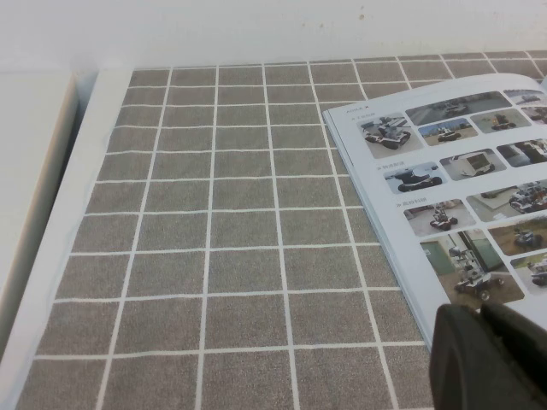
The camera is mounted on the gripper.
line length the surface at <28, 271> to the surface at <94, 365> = 10.9 cm
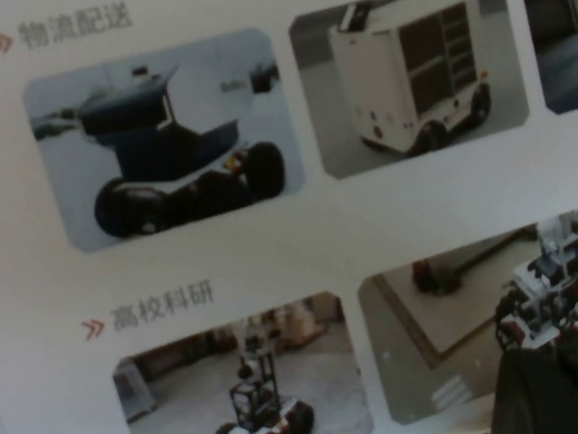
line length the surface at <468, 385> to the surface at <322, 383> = 2.8 cm
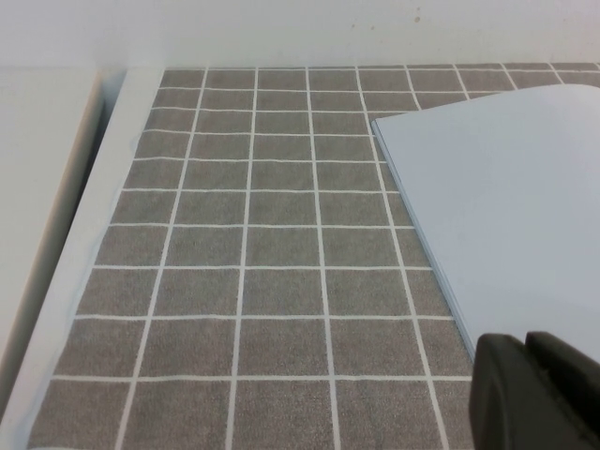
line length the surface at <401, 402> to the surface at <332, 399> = 3.4 cm
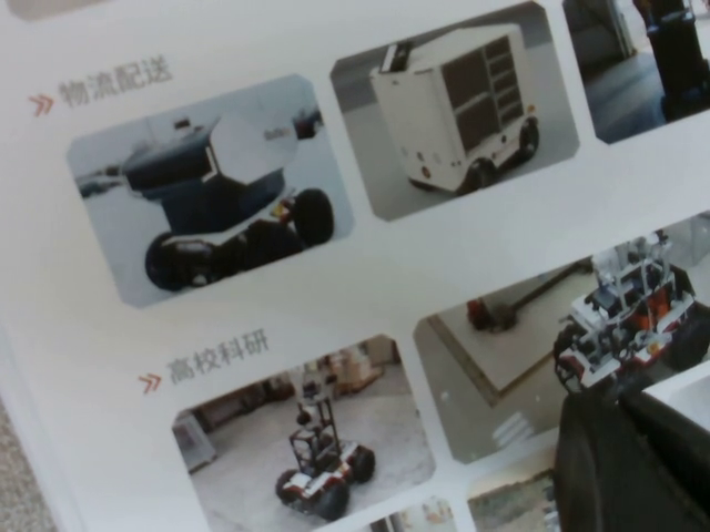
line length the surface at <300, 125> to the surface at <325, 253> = 2.2 cm
